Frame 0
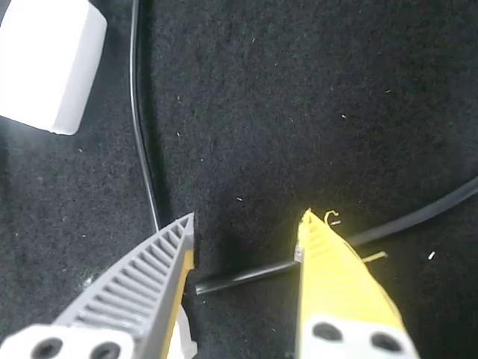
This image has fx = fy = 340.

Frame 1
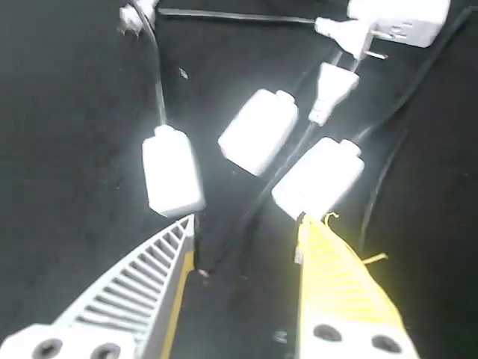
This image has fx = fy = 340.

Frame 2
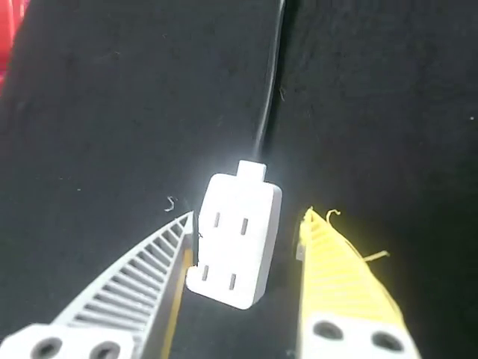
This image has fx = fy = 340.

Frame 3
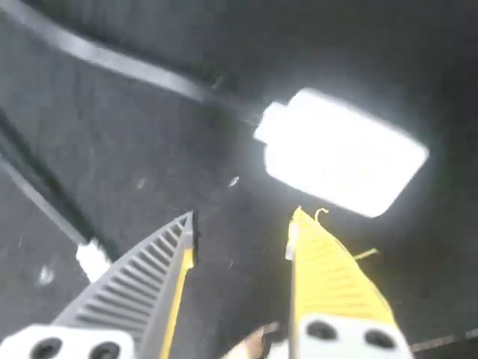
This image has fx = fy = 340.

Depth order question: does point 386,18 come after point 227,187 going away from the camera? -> No.
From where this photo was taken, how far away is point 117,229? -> 156 millimetres.
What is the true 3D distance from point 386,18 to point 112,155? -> 115 millimetres.
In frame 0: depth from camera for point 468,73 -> 132 millimetres.
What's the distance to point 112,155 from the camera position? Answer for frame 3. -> 140 millimetres.
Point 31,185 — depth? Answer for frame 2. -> 199 millimetres.
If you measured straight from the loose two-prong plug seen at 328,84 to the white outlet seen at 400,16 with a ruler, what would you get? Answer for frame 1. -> 58 millimetres.
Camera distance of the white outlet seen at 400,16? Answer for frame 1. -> 207 millimetres.
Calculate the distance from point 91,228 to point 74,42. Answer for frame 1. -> 165 millimetres.
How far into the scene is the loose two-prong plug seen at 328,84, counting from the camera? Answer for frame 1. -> 212 millimetres.
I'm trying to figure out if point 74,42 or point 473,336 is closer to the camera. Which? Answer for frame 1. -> Point 473,336.
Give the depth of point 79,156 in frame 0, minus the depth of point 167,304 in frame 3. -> 47 millimetres.
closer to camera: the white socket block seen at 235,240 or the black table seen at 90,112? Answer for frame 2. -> The white socket block.
